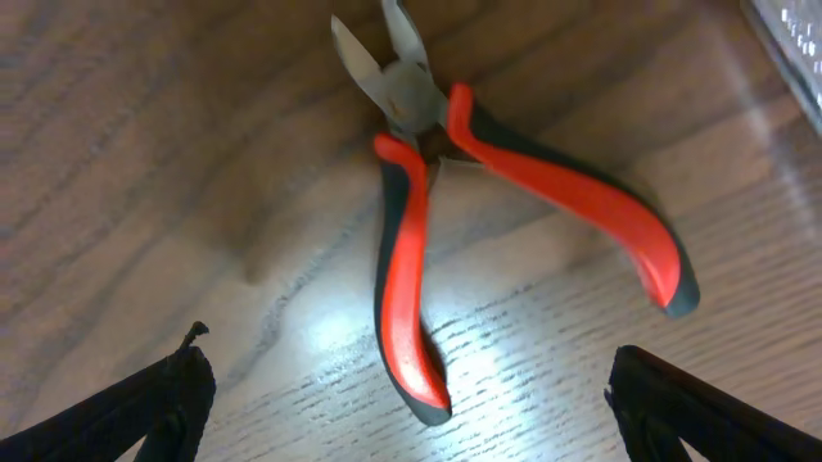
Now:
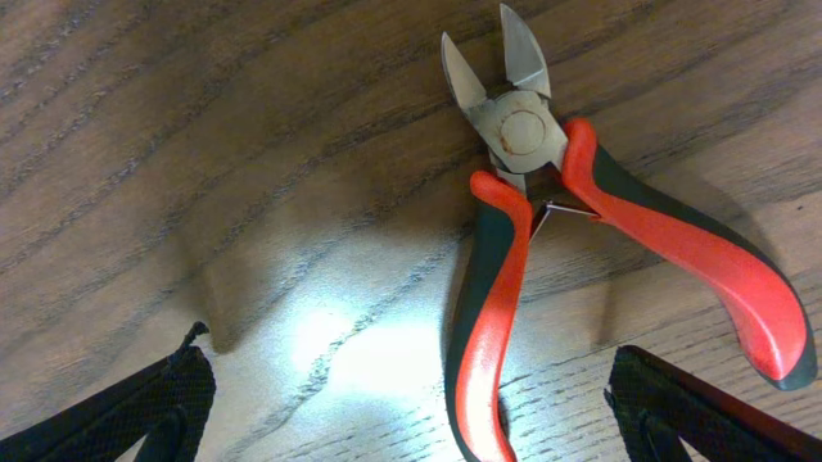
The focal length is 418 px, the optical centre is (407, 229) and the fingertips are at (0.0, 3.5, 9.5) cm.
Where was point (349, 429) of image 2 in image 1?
[304, 377]
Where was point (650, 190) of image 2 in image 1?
[533, 144]
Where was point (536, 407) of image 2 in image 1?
[467, 351]
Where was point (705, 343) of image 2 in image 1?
[610, 284]
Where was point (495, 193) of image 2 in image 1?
[392, 152]
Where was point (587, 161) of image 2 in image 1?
[466, 120]
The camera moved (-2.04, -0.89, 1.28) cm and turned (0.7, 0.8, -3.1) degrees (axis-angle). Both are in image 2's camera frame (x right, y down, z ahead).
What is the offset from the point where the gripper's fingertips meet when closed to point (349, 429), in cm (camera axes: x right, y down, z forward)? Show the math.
Same point in image 1: (304, 377)
Lens distortion: small
Corrected for the turn = (304, 377) rotated by (-0.7, -0.8, 3.1) degrees = (289, 377)
Parallax in x = 289 - 349 = -60 px
Pixels from centre = 289 - 407 = -118 px
Depth = (focal length · move right - pixels from centre · move ahead) / parallax = (418 · (-2.04) - (-118) · 1.28) / (-60) = (-852.72 - (-151.04)) / (-60) = -701.68 / (-60) = 11.7 cm
Right of the camera = (x - centre x) · depth / focal length = (349 - 407) · 11.7 / 418 = -1.6 cm
Down from the camera = (y - centre y) · depth / focal length = (429 - 229) · 11.7 / 418 = 5.6 cm
From the fingertips = (right, down, depth) - fingertips = (-1.6, 5.6, 11.7) - (0.0, 3.5, 9.5) = (-1.6, 2.1, 2.2) cm
Between the fingers? no
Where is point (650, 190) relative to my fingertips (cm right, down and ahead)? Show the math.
Same point in image 1: (533, 144)
Lens distortion: small
Corrected for the turn = (533, 144) rotated by (-0.7, -0.8, 3.1) degrees = (531, 156)
Parallax in x = 531 - 650 = -119 px
Pixels from centre = 531 - 407 = 124 px
Depth = (focal length · move right - pixels from centre · move ahead) / parallax = (418 · (-2.04) - 124 · 1.28) / (-119) = (-852.72 - 158.72) / (-119) = -1011.44 / (-119) = 8.5 cm
Right of the camera = (x - centre x) · depth / focal length = (650 - 407) · 8.5 / 418 = 4.9 cm
Down from the camera = (y - centre y) · depth / focal length = (190 - 229) · 8.5 / 418 = -0.8 cm
From the fingertips = (right, down, depth) - fingertips = (4.9, -0.8, 8.5) - (0.0, 3.5, 9.5) = (4.9, -4.3, -1.0) cm
Between the fingers? no
